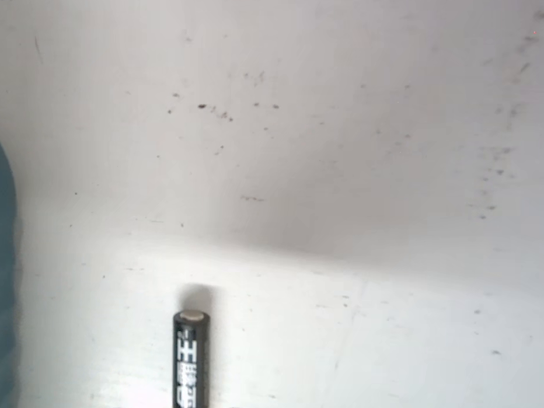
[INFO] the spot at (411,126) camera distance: 6.2 inches
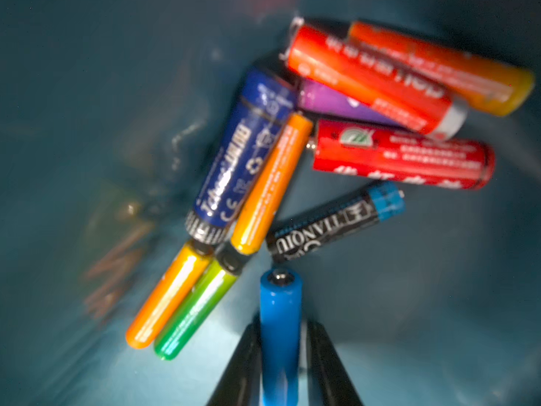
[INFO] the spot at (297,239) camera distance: 3.1 inches
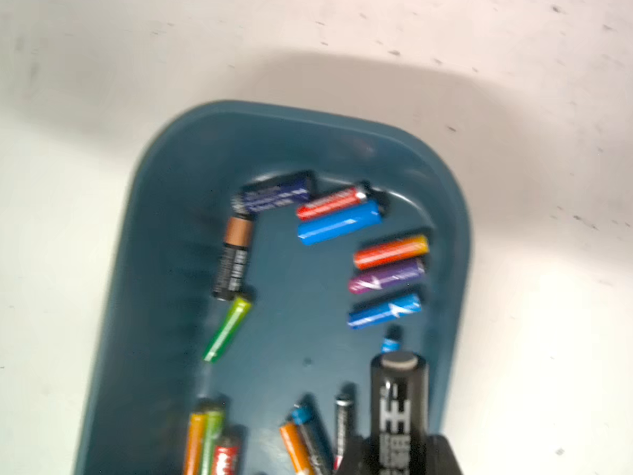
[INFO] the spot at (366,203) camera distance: 8.0 inches
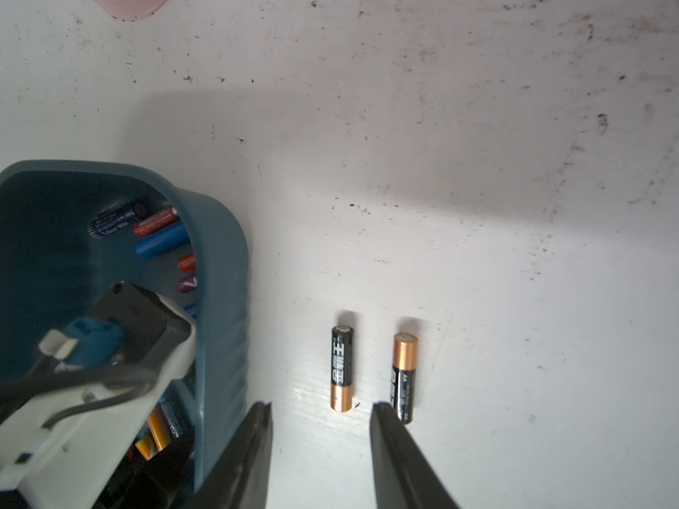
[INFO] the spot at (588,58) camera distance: 6.0 inches
